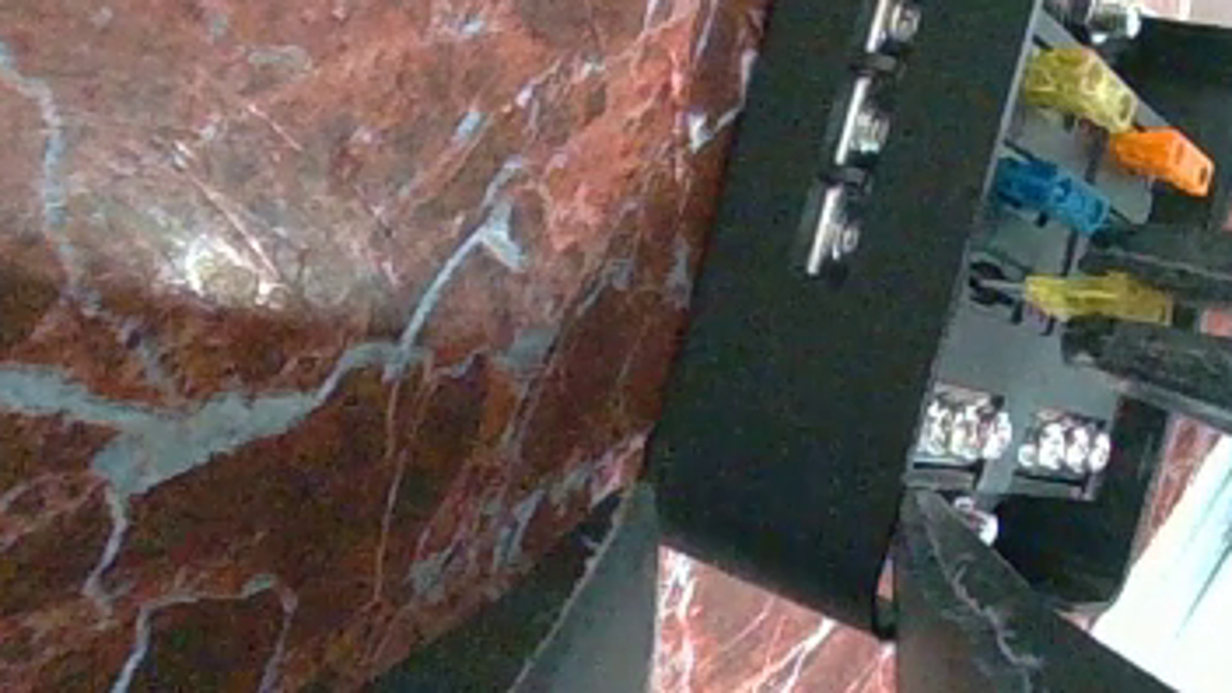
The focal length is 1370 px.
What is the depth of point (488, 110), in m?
0.125
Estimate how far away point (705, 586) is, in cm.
17.4
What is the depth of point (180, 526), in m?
0.109
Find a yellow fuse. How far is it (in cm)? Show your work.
Location: (1111, 292)
Endpoints: (1027, 297), (1167, 297)
Size in pixels = 1167 - 1027 = 140 px
Physical size: about 1.6 cm
Depth = focal length * physical size / size in pixels = 1370 * 1.6 / 140 = 15.7 cm
